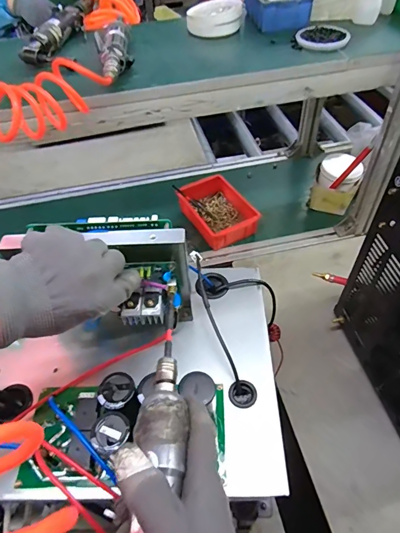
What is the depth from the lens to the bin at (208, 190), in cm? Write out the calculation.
Opposite edges: (195, 181), (242, 239)
Physical size across the line of sight ≈ 18.6 cm
Size in pixels = √((242 - 195)² + (239 - 181)²) = 75 px
Focal length ≈ 380 px
Depth = focal length × physical size / size in pixels = 380 × 18.6 / 75 = 94.2 cm
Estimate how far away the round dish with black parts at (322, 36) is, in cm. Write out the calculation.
Opposite edges: (294, 38), (350, 38)
Physical size across the line of sight ≈ 9.7 cm
Size in pixels = 350 - 294 = 56 px
Depth = focal length × physical size / size in pixels = 380 × 9.7 / 56 = 65.8 cm
